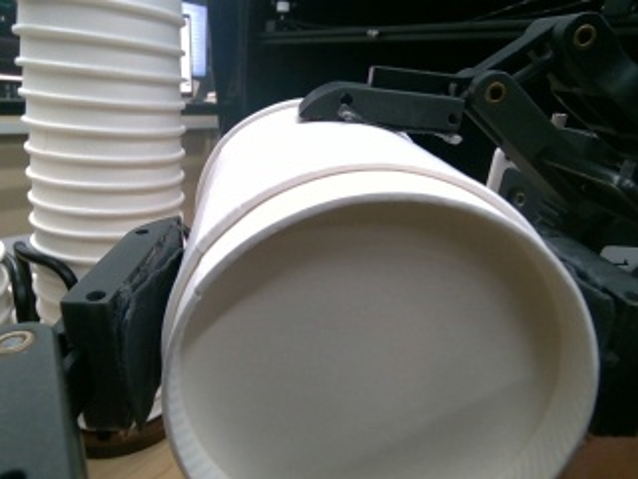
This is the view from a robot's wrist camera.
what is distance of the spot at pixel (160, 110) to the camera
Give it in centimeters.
I'd estimate 22.7cm.

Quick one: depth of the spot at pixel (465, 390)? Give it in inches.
About 3.1in from the camera.

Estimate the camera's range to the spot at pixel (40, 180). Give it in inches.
It's about 8.6in away.

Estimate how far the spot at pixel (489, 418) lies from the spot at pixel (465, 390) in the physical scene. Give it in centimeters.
Close to 0.8cm.

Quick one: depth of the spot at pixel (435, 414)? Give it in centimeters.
It's about 8.0cm away.

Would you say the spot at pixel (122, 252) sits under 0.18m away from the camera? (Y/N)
Y

